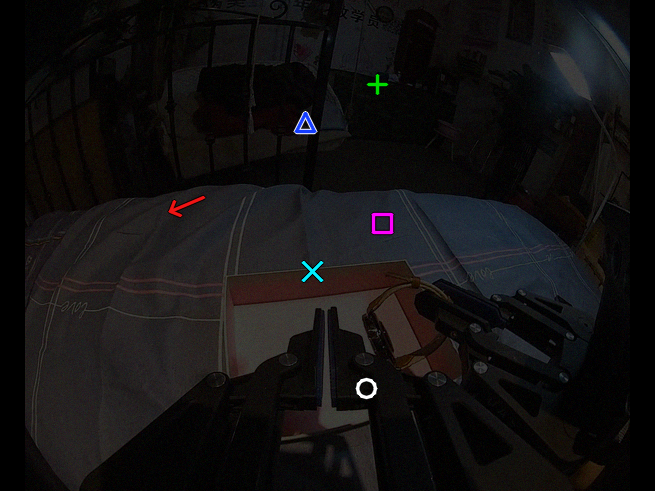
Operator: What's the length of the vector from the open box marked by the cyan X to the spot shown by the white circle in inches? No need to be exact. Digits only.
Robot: 6
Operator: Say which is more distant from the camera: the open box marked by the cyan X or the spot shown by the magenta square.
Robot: spot shown by the magenta square
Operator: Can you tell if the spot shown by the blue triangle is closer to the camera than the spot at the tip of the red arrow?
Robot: No.
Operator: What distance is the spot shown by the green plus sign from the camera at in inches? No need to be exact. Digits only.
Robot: 72
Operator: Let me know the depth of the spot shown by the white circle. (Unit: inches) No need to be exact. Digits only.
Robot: 3
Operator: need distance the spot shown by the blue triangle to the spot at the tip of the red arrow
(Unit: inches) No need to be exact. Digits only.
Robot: 44
